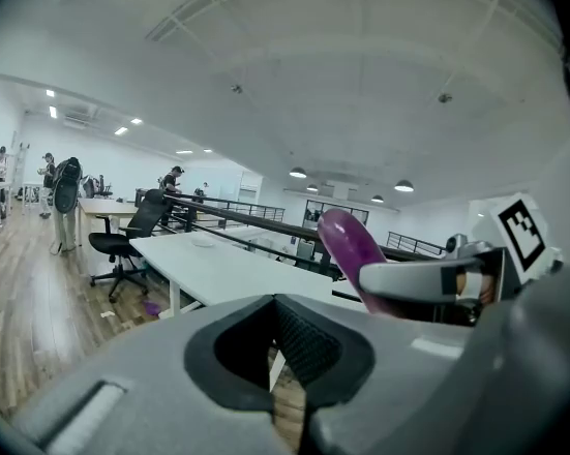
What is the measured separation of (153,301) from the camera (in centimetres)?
118.4

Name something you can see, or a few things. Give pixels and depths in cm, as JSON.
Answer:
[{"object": "eggplant", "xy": [349, 251], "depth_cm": 14.6}]

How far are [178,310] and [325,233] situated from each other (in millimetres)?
1450

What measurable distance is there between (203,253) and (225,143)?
3.597 meters

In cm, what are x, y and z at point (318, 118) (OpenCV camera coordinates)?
(80.1, -252.6, 315.5)

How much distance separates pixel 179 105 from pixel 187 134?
62.0 centimetres

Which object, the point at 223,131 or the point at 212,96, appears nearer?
the point at 212,96

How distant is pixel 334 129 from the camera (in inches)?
136.79

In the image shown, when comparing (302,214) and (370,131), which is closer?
(370,131)

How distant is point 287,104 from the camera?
9.384ft

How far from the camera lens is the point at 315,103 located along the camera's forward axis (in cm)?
270.6

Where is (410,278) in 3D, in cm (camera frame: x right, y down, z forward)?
(9.1, 3.7, 9.5)

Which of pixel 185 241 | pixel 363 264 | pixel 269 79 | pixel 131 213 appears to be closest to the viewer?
pixel 363 264

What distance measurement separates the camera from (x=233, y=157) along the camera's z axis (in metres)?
4.037

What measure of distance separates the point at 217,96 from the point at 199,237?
3.178m

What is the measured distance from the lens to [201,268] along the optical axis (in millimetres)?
742

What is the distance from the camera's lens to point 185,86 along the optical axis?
6.141 ft

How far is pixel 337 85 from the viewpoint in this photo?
2096mm
